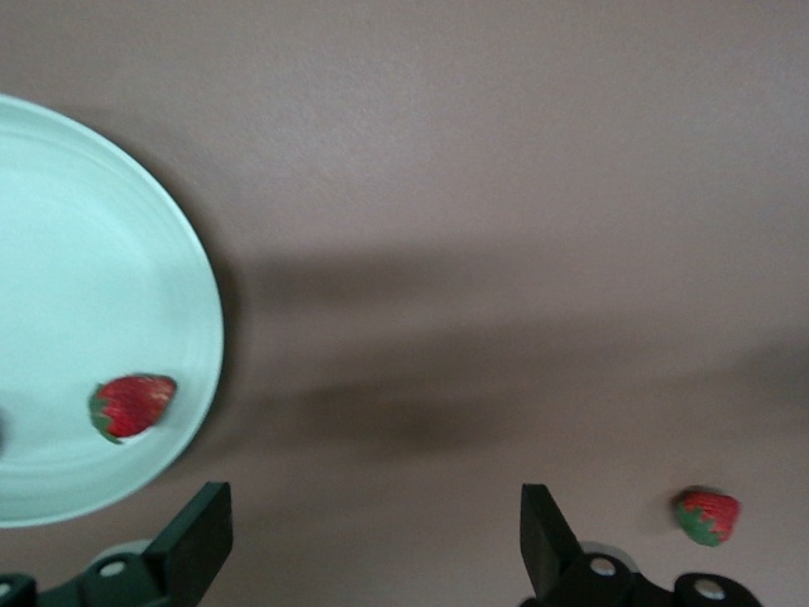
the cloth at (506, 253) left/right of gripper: Right.
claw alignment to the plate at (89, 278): 145 millimetres left and 70 millimetres up.
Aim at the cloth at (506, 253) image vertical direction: Up.
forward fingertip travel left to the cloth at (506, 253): 112 millimetres.
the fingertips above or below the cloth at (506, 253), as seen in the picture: Below.
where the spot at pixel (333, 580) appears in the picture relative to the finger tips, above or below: Below.
